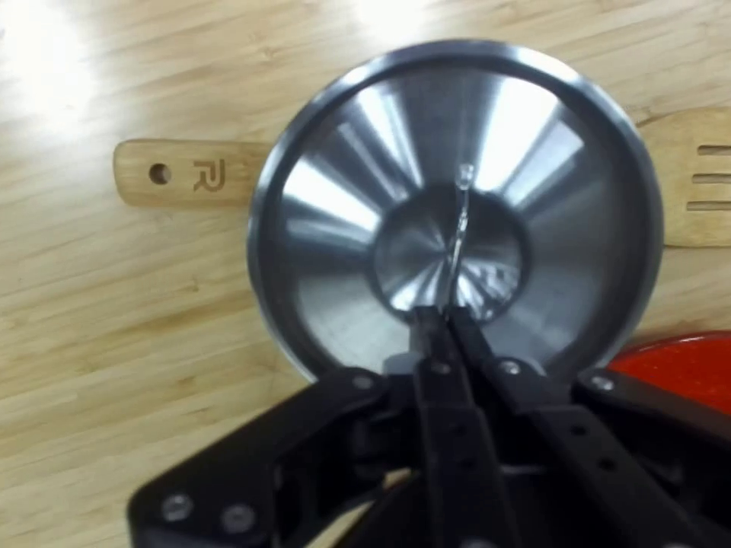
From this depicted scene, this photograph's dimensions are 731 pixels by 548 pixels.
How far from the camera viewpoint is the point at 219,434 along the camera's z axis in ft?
0.81

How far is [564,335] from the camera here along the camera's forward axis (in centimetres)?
19.0

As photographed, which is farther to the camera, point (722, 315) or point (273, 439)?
point (722, 315)

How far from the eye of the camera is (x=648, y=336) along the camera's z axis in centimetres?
27.3

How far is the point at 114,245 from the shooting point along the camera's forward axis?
8.53 inches

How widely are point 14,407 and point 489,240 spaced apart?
0.20 metres

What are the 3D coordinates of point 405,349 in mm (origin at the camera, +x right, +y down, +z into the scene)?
(14, 26, 193)

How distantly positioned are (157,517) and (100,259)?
16.1 centimetres

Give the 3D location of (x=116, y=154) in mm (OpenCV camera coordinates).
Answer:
(-93, -44, 205)

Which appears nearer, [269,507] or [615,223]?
[269,507]

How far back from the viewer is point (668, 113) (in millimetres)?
242

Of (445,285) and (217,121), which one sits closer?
(445,285)

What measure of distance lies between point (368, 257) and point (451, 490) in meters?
0.11

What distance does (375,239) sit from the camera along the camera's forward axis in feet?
0.61

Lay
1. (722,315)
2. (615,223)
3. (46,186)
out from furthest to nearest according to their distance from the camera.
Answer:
(722,315) → (46,186) → (615,223)

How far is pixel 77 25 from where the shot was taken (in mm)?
194

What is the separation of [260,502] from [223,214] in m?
0.15

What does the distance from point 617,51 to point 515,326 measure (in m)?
0.13

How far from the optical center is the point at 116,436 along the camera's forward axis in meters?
0.24

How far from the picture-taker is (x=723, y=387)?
0.27 meters

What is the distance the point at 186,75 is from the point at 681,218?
0.711ft

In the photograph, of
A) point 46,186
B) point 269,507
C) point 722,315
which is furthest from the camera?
point 722,315

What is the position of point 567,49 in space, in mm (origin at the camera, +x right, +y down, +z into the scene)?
(81, -90, 227)
